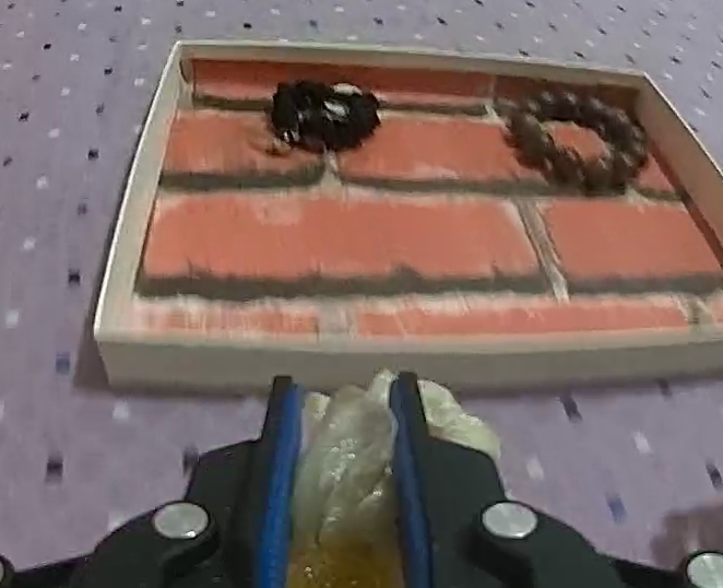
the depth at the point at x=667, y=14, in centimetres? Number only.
61.1
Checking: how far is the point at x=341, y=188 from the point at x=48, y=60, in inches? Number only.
10.2
